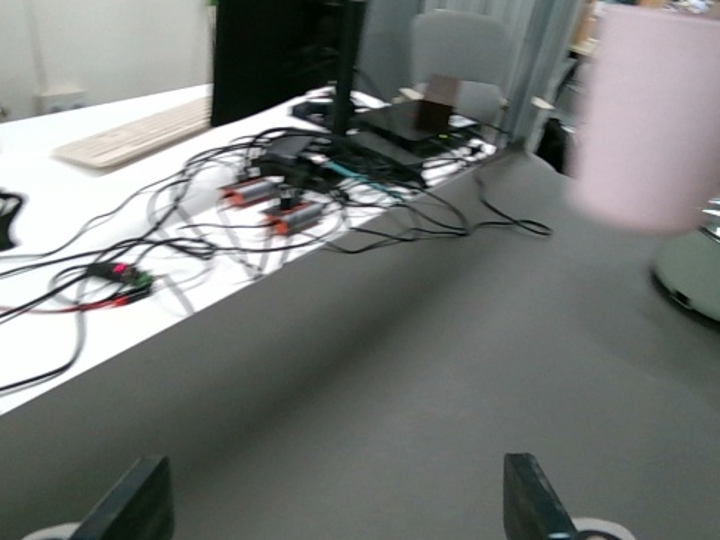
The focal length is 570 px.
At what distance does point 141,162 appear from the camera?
1.091 meters

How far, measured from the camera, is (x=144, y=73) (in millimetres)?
2468

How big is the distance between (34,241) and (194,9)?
2.028 m

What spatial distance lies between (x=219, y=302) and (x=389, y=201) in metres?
0.419

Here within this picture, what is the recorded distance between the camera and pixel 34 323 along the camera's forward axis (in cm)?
71.0

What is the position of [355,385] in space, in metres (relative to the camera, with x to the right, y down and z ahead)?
(-0.005, 0.139, 0.691)

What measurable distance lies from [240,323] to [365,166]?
18.40 inches

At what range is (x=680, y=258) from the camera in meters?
0.921

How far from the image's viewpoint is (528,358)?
0.774 meters

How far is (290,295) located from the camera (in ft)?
2.671

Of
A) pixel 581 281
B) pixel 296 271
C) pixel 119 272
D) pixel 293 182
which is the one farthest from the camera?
pixel 293 182

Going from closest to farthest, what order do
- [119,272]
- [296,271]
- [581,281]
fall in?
[119,272] → [296,271] → [581,281]

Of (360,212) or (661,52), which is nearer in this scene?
(661,52)

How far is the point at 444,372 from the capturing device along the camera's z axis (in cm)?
72.9

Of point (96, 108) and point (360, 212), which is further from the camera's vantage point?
point (96, 108)

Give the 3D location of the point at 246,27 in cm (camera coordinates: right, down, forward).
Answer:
(-16.9, -36.1, 85.8)

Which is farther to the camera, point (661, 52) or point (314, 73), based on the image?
point (314, 73)

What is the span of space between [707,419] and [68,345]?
2.645 feet

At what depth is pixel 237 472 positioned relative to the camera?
0.571 meters

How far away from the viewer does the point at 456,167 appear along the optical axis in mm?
1243

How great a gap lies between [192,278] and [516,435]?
0.485m

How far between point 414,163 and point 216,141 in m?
0.421

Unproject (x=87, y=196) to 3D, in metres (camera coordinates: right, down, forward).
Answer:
(-0.454, -0.123, 0.966)
